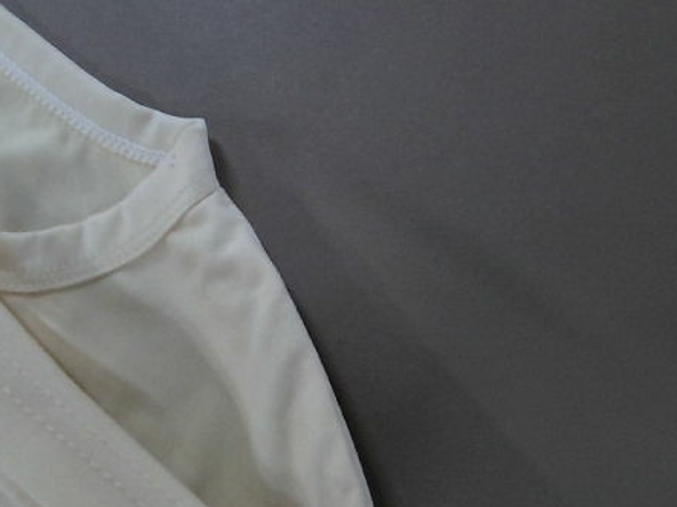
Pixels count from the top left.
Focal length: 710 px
Query: How far is point (x=269, y=373) from where the picture was taken?
Result: 18.8 cm
Query: What distance is there between point (x=210, y=257) and point (x=642, y=92)?
Result: 12.3 cm
Query: Quick one: depth of point (x=210, y=257)?
Result: 19.5 cm
Query: Give me the direct distance from point (x=524, y=235) to point (x=436, y=373).
Result: 4.3 cm
Query: What's the z-distance of point (x=338, y=222) from the camera?
Result: 19.6 cm
Query: Checking: how far is point (x=524, y=235) from my camera right now?
Result: 19.1 cm
Query: depth from camera for point (x=436, y=373)
Result: 18.9 cm
Query: Estimate the camera's range to point (x=642, y=92).
Result: 19.2 cm
